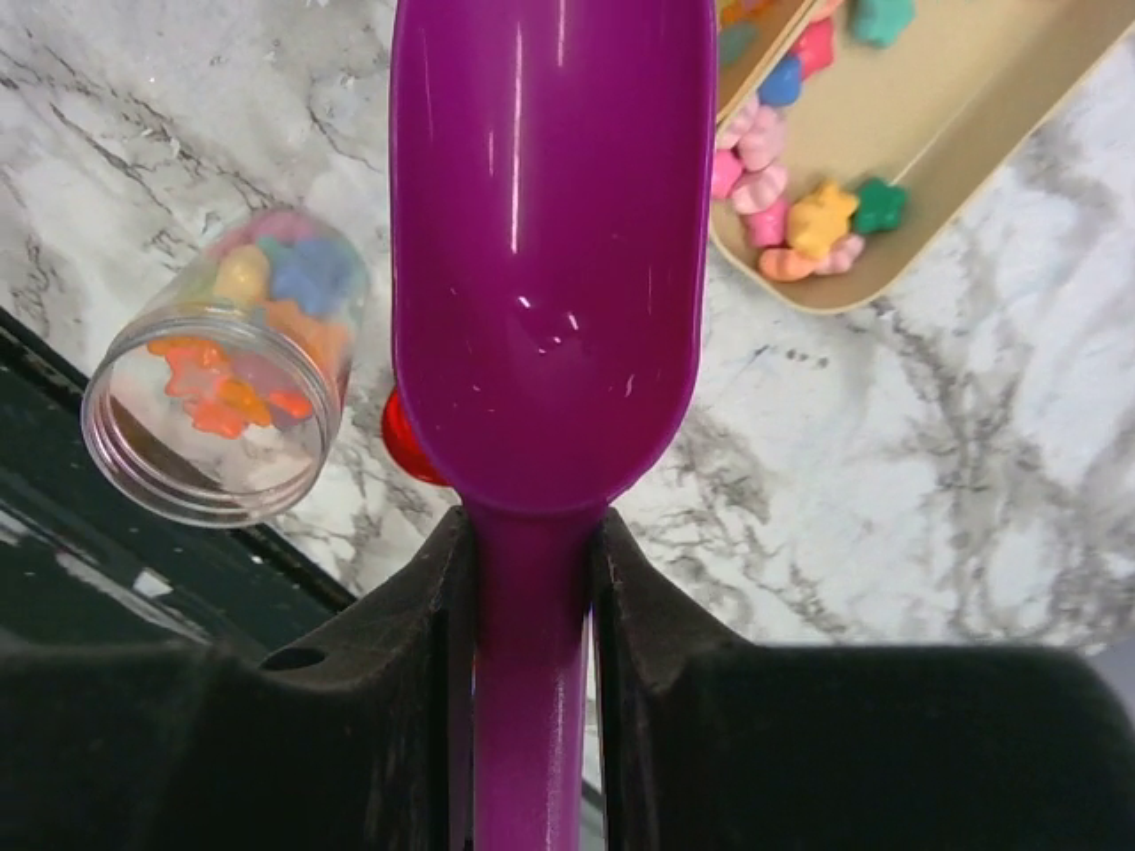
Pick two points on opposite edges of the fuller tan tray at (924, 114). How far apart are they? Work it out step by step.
Actual size ≈ 7.7 cm
Opposite edges: (839, 44), (984, 179)
Size in pixels = √((984 − 839)² + (179 − 44)²) = 198 px
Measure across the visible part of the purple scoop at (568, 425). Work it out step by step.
Actual size ≈ 5.0 cm
Opposite edges: (414, 425), (676, 425)
Size in pixels = 676 − 414 = 262 px
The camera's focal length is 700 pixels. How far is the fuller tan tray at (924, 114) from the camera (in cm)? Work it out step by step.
Depth = focal length × actual size / size in pixels = 700 × 7.7 / 198 = 27.2 cm
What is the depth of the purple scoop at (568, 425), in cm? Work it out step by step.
Depth = focal length × actual size / size in pixels = 700 × 5.0 / 262 = 13.4 cm
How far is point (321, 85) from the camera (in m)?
0.251
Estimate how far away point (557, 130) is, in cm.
12.8
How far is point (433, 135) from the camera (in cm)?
12.7
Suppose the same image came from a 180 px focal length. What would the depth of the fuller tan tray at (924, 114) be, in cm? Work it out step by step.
Depth = focal length × actual size / size in pixels = 180 × 7.7 / 198 = 7.0 cm
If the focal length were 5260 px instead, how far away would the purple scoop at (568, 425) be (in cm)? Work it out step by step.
Depth = focal length × actual size / size in pixels = 5260 × 5.0 / 262 = 100.4 cm
